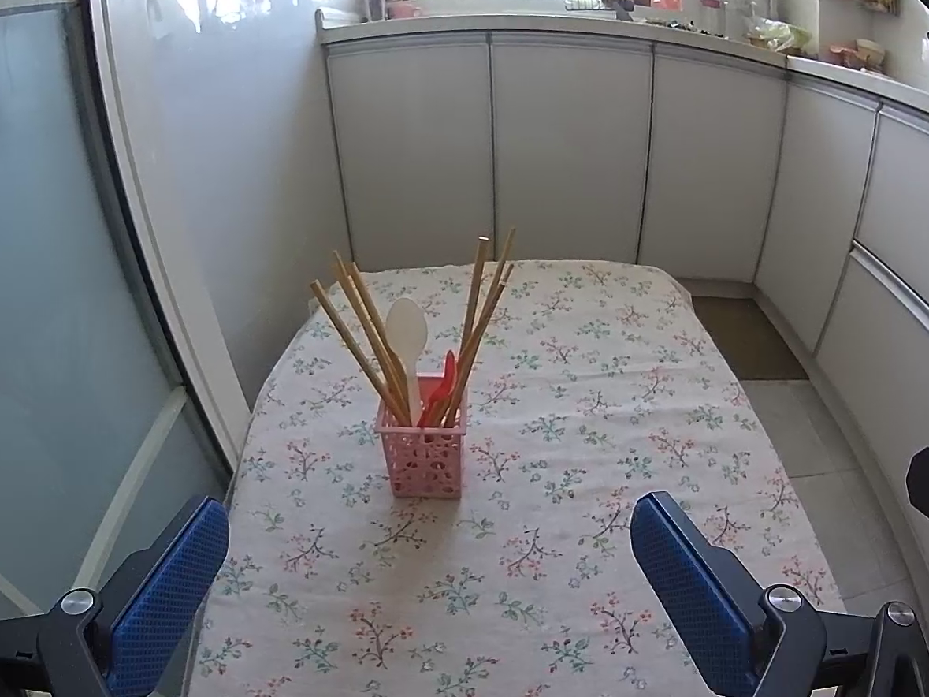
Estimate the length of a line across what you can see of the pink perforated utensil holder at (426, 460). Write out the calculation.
Real size ≈ 7.1 cm
Opposite edges: (382, 445), (462, 445)
Size in the image = 462 - 382 = 80 px
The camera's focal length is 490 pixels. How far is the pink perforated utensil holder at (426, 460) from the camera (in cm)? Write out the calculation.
Distance from the camera = focal length * real size / size in the image = 490 * 7.1 / 80 = 43.5 cm
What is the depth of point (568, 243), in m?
1.26
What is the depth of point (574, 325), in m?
0.70
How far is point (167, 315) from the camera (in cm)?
38.1
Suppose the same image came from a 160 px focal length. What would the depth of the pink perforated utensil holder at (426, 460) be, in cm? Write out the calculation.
Distance from the camera = focal length * real size / size in the image = 160 * 7.1 / 80 = 14.2 cm
